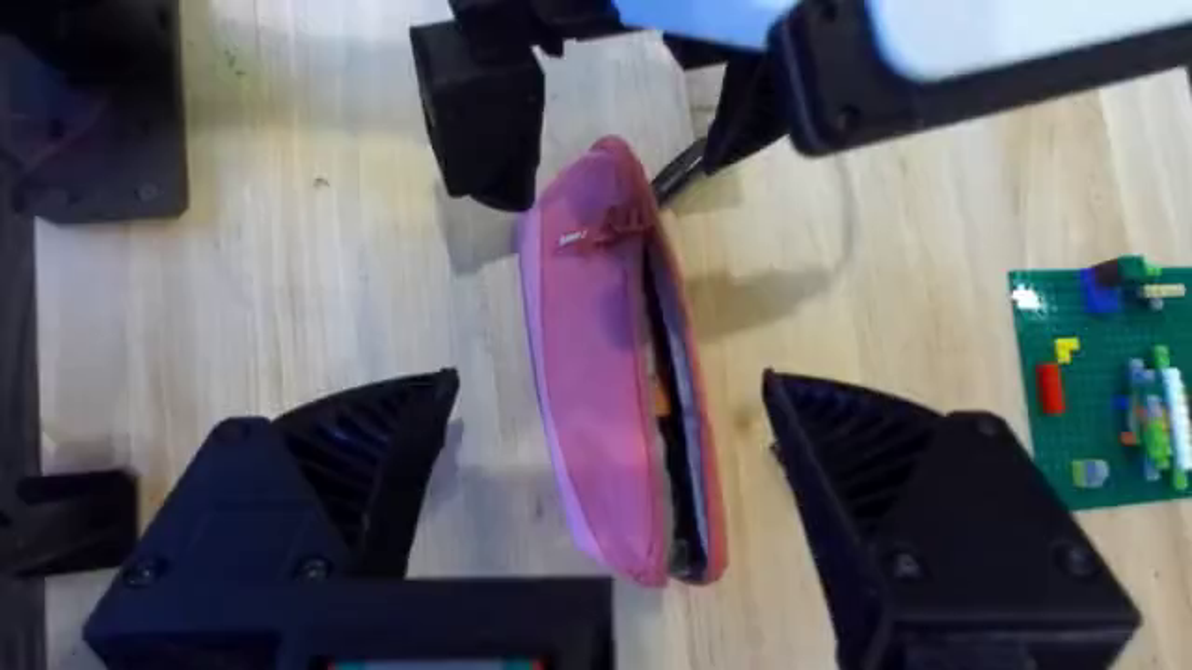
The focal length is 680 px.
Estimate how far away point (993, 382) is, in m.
0.449
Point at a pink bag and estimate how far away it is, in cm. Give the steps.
Pixel: (619, 380)
Opposite edges: (579, 160), (655, 585)
Apparent span = sqrt((655 - 579)**2 + (585 - 160)**2) = 432 px
Real span ~ 21.3 cm
Depth = focal length * real span / apparent span = 680 * 21.3 / 432 = 33.5 cm
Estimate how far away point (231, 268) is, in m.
0.362
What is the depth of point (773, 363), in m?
0.419
